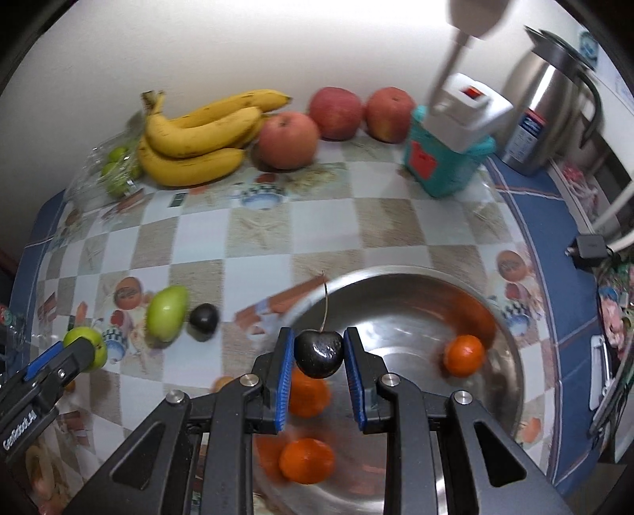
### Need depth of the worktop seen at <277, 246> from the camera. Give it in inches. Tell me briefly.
9.1 inches or so.

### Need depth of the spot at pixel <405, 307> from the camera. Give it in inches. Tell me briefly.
7.9 inches or so.

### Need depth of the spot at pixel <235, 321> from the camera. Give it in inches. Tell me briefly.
8.1 inches or so.

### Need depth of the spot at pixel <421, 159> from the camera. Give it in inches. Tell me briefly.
9.2 inches or so.

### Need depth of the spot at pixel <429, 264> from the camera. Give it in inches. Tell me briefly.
8.6 inches or so.

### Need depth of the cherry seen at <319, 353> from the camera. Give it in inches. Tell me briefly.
4.6 inches or so.

